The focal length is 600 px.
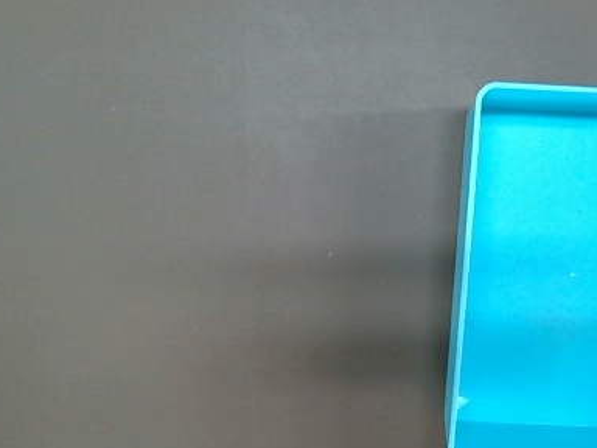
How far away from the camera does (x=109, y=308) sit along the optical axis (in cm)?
59.4

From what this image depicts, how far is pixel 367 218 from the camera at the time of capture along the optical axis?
553 millimetres

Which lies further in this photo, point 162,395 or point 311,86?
point 162,395

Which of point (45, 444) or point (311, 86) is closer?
point (311, 86)

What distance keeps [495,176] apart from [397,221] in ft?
0.32

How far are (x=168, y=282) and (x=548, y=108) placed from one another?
378mm

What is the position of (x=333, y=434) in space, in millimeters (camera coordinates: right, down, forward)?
(34, 209, 582)

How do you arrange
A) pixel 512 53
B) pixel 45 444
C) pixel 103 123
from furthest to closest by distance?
pixel 45 444 → pixel 103 123 → pixel 512 53

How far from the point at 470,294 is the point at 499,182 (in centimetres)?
10.7

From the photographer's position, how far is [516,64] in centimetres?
52.2

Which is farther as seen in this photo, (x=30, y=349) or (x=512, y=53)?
(x=30, y=349)

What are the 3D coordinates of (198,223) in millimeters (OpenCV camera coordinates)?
(-92, 0, 573)

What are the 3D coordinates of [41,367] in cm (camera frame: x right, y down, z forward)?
(-25.4, 14.3, 61.0)

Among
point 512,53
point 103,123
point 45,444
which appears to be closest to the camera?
point 512,53

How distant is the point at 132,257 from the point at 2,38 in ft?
0.73

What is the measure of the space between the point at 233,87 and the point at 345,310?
0.743ft

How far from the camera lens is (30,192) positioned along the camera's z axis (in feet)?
1.93

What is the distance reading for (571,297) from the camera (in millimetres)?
538

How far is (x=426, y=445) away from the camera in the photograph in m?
0.57

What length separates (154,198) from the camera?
575 millimetres

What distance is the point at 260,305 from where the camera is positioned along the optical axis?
22.66 inches

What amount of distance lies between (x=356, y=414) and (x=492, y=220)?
0.23 meters

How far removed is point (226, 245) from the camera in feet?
1.88
